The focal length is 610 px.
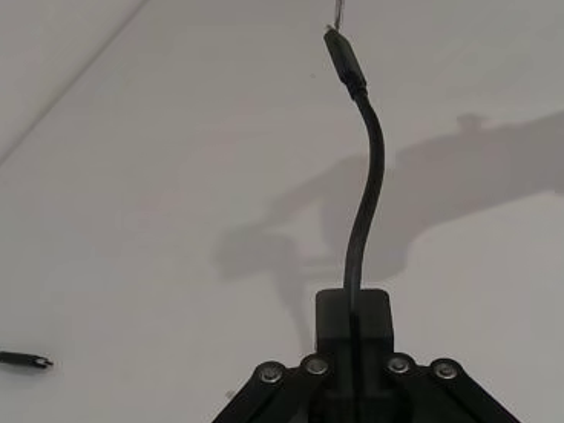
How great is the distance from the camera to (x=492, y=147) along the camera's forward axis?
0.367 meters

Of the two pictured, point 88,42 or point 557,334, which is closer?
point 557,334

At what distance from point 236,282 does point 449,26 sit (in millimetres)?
272

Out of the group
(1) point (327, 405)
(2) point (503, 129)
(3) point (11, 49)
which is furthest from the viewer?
(3) point (11, 49)

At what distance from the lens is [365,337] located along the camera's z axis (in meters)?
0.159

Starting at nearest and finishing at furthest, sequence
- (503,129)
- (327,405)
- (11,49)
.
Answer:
(327,405)
(503,129)
(11,49)

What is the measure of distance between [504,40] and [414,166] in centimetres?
14.4

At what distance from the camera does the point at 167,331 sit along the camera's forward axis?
355 millimetres

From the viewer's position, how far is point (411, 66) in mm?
458

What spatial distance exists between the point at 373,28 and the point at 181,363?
0.327 metres

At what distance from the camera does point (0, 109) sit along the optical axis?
1.938 ft

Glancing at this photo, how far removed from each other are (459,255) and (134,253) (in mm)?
217

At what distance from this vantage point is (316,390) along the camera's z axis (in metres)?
0.147

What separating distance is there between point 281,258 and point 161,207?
117 millimetres

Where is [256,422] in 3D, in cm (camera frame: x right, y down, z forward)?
(-0.6, 4.9, 13.9)

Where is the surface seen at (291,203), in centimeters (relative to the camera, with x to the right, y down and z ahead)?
(0.7, -0.5, 39.7)

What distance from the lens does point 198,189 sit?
441mm

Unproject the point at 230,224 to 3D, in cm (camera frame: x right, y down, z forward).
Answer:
(-3.3, 0.9, 40.2)

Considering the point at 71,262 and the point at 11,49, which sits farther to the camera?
the point at 11,49

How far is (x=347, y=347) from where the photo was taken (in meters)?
0.159

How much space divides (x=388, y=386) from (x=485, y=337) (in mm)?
149

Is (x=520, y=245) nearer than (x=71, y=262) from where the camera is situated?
Yes

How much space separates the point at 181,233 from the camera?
16.27 inches
